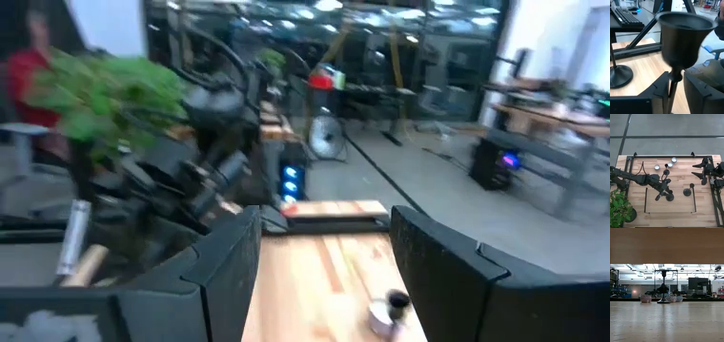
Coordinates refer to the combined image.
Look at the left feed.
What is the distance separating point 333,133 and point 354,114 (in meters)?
1.421

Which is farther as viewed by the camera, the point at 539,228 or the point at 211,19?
the point at 211,19

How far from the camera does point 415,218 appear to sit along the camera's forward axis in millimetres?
92

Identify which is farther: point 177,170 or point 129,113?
point 129,113

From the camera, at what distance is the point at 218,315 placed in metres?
0.064

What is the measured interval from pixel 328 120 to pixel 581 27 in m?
3.137

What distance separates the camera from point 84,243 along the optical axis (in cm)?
65.8

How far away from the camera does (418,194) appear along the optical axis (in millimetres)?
3129

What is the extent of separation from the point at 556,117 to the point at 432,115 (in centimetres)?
227.4

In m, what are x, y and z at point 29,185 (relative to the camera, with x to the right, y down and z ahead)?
(-2.324, 0.123, 2.592)

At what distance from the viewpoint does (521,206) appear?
118.09 inches

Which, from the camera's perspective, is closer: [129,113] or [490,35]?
[129,113]

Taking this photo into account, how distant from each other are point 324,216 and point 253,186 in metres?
0.243

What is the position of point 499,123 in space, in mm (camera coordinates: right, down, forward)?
(2328, -564, 3636)

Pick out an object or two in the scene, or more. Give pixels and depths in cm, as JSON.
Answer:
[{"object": "plant", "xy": [105, 91], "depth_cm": 47.6}]

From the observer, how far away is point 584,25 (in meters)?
3.528

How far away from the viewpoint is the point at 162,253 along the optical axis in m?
0.309

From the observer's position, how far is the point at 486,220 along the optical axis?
8.855ft
